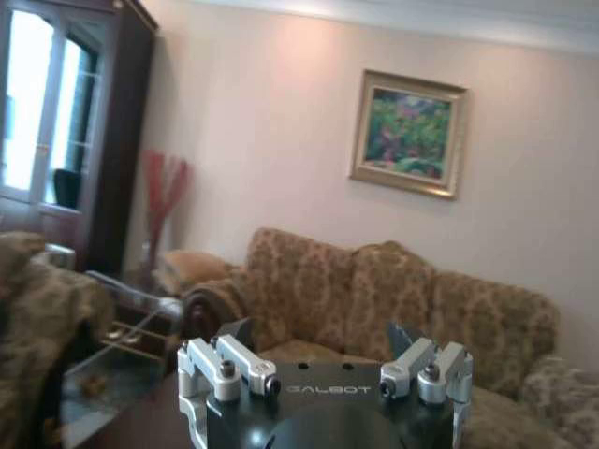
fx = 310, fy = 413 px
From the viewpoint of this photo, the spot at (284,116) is 245.2 cm away.
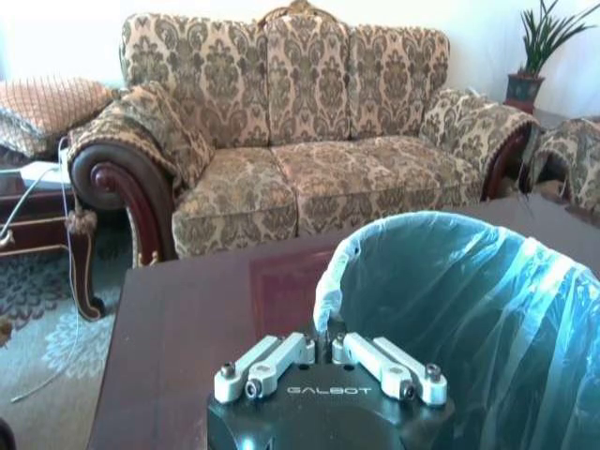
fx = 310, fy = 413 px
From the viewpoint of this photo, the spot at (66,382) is 117.8 cm away.
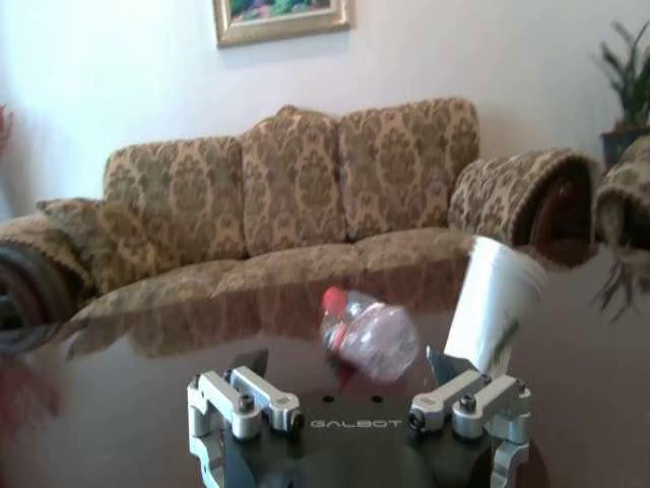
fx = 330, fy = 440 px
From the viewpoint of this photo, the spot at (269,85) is 199.2 cm away.
